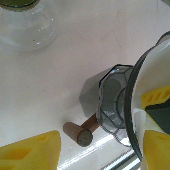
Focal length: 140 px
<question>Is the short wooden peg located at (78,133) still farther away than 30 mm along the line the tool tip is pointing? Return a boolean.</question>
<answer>True</answer>
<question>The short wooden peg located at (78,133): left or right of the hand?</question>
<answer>Left, as far as I can tell.</answer>
